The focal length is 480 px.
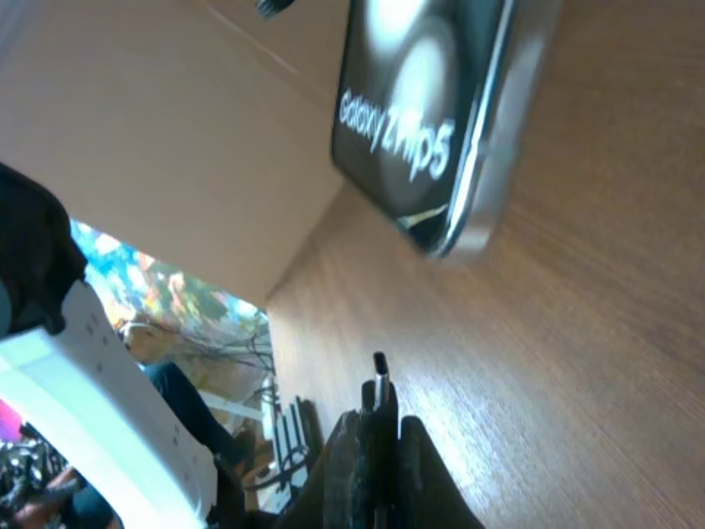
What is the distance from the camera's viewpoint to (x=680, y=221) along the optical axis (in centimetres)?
30.8

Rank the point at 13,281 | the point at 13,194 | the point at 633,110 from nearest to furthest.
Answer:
the point at 13,281, the point at 13,194, the point at 633,110

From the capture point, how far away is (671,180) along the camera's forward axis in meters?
0.33

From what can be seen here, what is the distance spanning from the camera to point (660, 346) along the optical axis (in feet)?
0.93

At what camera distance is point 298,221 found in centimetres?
90.5

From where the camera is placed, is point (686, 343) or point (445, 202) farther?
point (686, 343)

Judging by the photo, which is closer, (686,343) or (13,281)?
(13,281)

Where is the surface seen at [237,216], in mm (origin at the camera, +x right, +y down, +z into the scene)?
(-204, -86, 874)

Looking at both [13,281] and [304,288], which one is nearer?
[13,281]

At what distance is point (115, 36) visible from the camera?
0.72 metres

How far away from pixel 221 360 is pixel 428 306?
2.42 m

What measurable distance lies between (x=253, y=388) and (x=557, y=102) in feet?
8.36

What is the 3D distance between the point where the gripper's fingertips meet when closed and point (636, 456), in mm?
247

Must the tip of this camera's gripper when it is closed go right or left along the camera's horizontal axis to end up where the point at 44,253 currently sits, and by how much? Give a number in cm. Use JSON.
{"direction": "left", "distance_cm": 17.4}

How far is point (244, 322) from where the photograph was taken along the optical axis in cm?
288.2

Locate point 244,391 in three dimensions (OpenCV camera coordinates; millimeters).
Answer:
(-594, 707, 2710)

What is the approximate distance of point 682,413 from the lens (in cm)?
25.6

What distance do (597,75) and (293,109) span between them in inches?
20.08

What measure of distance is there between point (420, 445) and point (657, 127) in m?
0.39

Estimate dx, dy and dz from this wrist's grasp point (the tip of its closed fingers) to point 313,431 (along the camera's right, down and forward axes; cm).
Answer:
(-5.3, 16.5, 48.3)

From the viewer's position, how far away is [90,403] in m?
0.29

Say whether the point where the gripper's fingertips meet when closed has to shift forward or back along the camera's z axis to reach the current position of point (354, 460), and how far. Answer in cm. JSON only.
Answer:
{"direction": "back", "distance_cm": 2.2}

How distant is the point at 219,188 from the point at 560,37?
582mm

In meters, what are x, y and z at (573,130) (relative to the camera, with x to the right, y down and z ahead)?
(0.212, -0.129, 0.439)

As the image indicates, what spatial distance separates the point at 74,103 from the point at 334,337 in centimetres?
53.0

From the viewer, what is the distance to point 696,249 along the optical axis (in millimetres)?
291

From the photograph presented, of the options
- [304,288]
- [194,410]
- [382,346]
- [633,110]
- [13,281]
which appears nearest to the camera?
[13,281]
